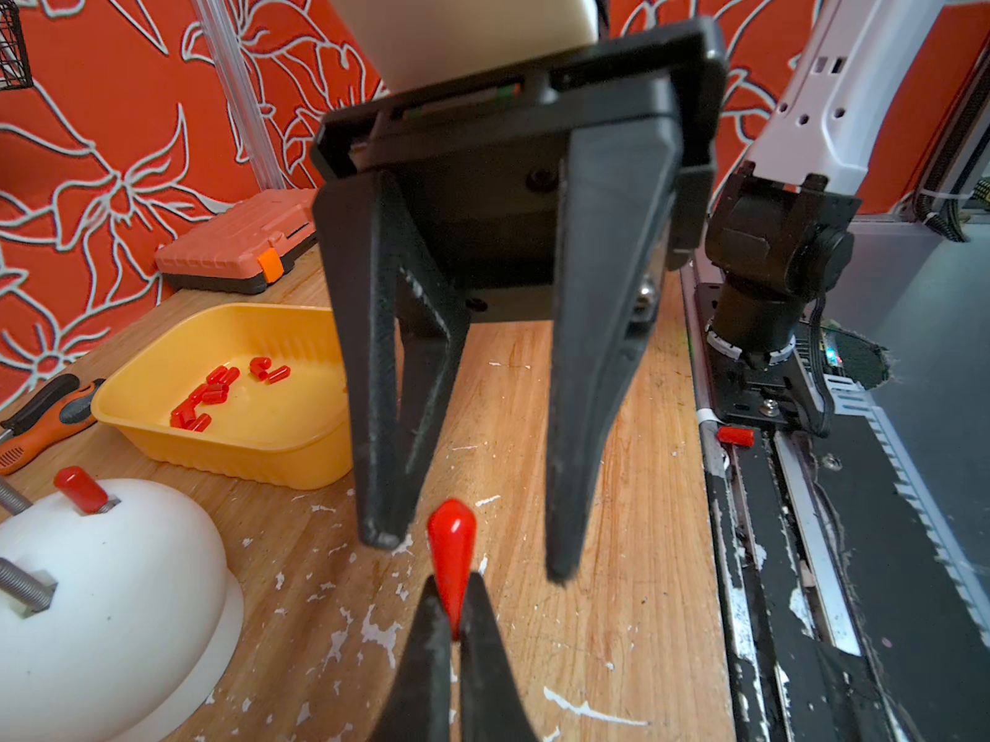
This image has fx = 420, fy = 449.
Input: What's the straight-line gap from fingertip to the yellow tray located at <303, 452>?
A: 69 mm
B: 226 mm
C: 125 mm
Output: B
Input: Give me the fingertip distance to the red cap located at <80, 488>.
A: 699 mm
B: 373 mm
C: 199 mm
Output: C
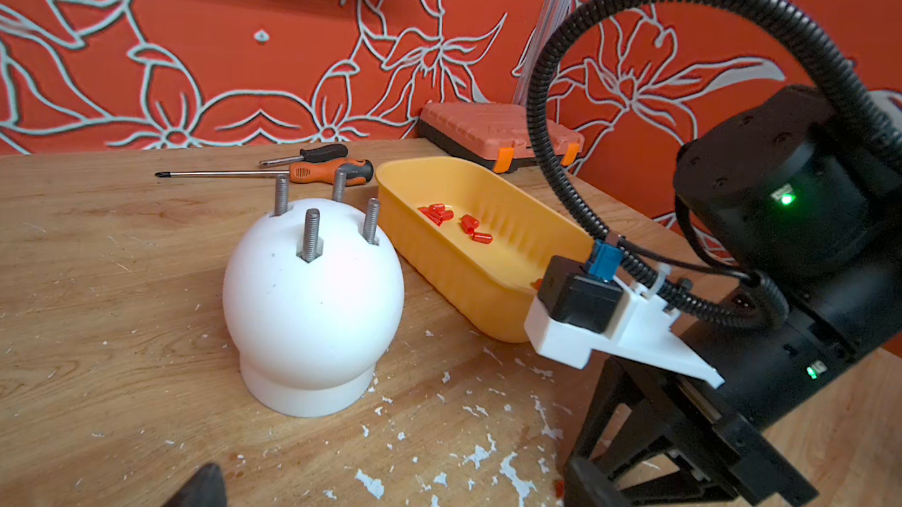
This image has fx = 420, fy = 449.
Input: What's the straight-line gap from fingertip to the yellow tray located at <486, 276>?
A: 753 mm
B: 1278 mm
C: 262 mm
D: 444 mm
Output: C
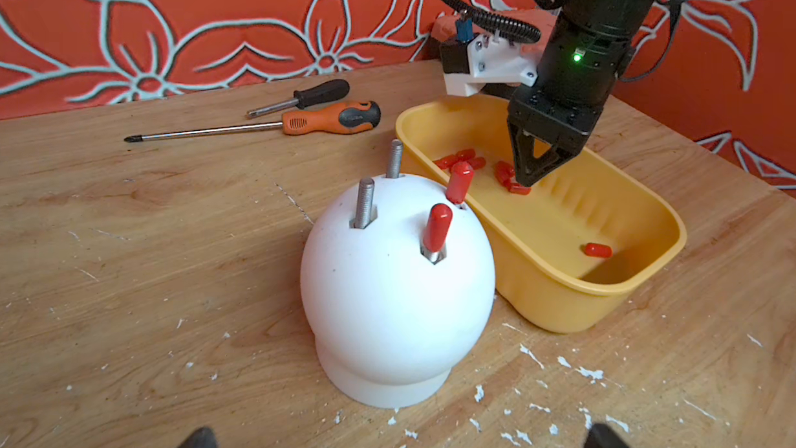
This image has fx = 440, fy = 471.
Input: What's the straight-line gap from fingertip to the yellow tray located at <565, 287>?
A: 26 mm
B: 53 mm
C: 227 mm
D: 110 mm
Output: C
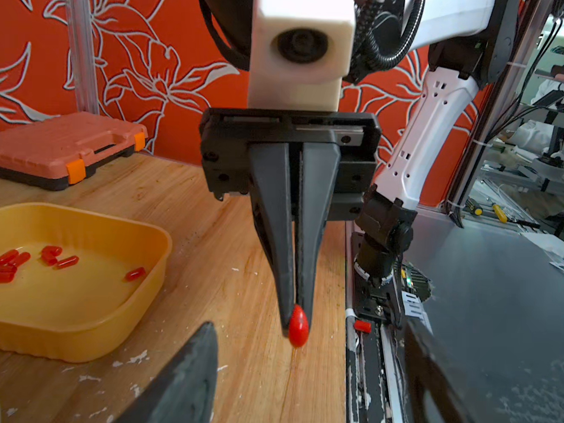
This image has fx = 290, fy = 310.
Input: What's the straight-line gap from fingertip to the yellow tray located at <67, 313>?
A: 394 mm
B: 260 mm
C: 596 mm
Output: A
